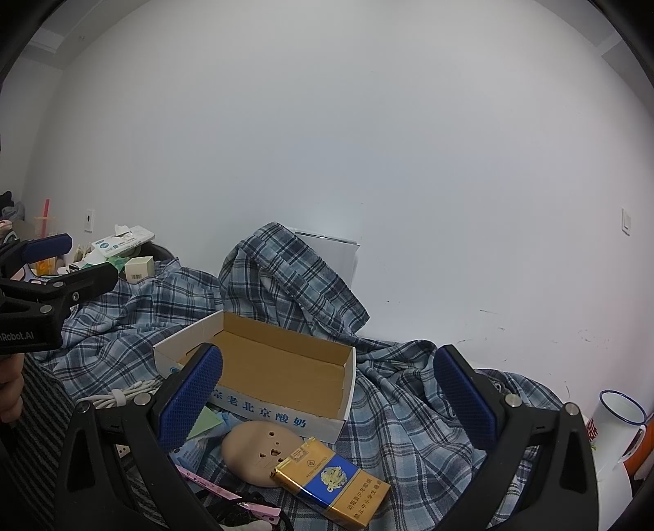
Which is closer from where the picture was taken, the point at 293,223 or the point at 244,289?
the point at 244,289

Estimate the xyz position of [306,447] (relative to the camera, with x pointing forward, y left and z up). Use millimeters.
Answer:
(175, 16, -147)

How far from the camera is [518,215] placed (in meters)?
0.476

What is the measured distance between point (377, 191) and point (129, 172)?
2.671 ft

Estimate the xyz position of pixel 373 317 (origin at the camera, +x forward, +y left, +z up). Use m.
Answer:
(0.568, -0.110, -0.104)

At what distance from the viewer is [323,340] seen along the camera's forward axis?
0.400 metres

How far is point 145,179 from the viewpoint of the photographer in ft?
1.999

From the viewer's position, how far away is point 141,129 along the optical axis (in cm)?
58.8

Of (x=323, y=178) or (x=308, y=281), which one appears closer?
(x=308, y=281)

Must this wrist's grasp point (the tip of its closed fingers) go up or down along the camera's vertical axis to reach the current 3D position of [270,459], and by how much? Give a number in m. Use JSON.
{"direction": "down", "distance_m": 0.128}

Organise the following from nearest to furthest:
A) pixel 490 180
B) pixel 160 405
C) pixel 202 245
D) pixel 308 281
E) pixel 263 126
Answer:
pixel 160 405, pixel 308 281, pixel 490 180, pixel 263 126, pixel 202 245

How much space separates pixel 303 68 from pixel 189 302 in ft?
2.067

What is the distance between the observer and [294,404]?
0.926 ft

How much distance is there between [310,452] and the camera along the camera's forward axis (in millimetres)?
171

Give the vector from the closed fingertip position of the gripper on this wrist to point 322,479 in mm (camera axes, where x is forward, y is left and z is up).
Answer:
(17, 3, -124)

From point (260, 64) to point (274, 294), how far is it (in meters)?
0.635

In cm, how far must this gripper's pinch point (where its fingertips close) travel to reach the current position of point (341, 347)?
28.0

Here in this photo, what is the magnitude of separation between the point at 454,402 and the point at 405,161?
1.759 feet

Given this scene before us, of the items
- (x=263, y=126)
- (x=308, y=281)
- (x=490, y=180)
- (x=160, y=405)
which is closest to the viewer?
(x=160, y=405)

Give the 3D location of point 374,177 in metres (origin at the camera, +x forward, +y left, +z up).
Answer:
(0.522, -0.109, 0.212)

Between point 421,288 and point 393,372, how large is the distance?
0.235 meters

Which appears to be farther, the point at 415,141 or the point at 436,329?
the point at 436,329

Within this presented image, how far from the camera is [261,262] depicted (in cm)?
41.5

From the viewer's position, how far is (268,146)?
21.42 inches

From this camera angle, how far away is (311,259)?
0.421 meters

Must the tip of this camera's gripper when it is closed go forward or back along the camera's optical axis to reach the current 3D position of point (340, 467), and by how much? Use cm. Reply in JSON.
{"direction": "forward", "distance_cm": 3.3}

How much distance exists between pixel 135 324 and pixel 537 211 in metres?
0.927
